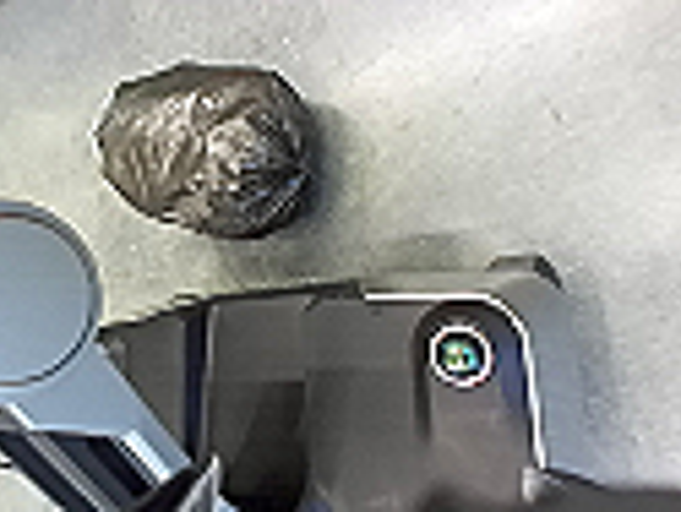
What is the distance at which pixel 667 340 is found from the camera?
598 millimetres

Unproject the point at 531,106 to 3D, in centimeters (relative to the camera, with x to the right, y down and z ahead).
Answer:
(25.2, -20.0, 67.5)

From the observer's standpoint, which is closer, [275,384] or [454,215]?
[275,384]

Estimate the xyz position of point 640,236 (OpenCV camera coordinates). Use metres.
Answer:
(0.356, -0.023, 0.615)

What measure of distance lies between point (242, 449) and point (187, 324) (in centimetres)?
17.3

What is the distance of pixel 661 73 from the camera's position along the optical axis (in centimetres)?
60.9

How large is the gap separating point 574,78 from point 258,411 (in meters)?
0.576

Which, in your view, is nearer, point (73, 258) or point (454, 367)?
point (73, 258)

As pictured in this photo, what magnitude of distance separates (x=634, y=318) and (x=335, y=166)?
0.466 metres

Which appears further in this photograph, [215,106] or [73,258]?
[215,106]

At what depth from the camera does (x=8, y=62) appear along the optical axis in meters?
1.309

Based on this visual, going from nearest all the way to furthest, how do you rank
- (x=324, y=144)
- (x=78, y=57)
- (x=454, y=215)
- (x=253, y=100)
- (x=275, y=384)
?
1. (x=275, y=384)
2. (x=253, y=100)
3. (x=454, y=215)
4. (x=324, y=144)
5. (x=78, y=57)

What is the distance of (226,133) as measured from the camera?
65.8 cm

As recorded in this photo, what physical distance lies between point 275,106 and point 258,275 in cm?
32.7

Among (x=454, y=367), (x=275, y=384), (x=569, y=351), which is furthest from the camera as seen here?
(x=275, y=384)

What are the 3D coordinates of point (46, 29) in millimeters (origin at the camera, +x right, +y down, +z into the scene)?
(-761, -587, 1218)

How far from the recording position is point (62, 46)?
3.884ft

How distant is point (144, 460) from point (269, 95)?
0.490 m

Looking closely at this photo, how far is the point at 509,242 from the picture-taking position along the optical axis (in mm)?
687

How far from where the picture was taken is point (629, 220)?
62.1 centimetres

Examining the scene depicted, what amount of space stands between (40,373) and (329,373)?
0.270 metres

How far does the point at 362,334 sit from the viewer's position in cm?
48.7

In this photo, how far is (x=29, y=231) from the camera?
1.041 feet
